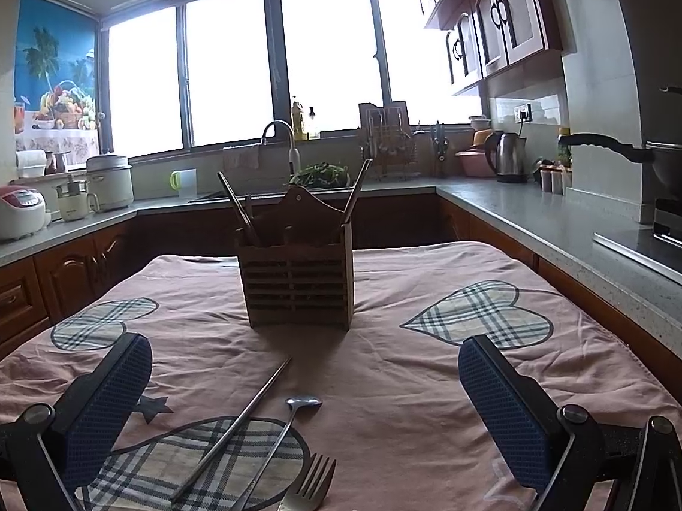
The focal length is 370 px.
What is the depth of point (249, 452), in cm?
26.0
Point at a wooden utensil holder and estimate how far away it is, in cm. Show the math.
Location: (289, 283)
Edge pixels: (242, 282), (353, 276)
Size in the image = sqrt((353 - 242)^2 + (282 - 276)^2) = 111 px
Physical size: about 14.9 cm
Distance = focal length * physical size / size in the image = 370 * 14.9 / 111 = 49.7 cm
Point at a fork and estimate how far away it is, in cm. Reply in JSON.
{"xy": [306, 494], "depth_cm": 21.2}
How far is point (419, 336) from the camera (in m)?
0.421
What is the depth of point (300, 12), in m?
2.127
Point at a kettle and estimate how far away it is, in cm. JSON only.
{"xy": [503, 148], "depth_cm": 144.5}
